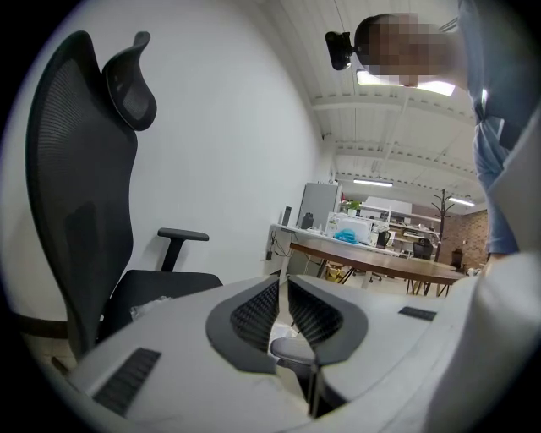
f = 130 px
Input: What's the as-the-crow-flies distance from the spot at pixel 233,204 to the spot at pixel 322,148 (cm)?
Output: About 224.5 centimetres.
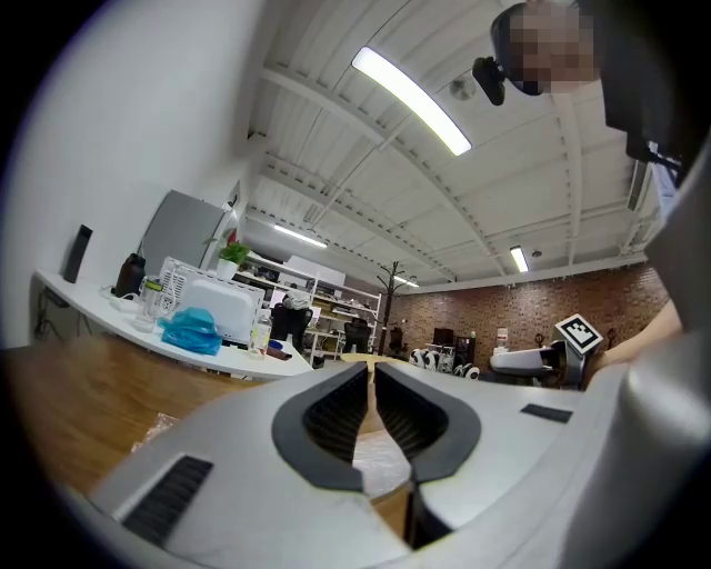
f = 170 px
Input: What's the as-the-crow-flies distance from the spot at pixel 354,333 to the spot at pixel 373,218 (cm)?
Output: About 197.0 centimetres.
